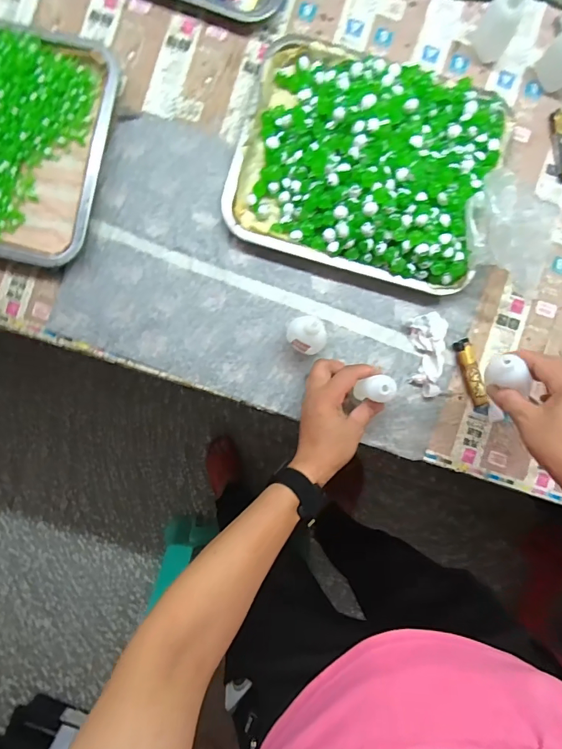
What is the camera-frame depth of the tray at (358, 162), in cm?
47.6
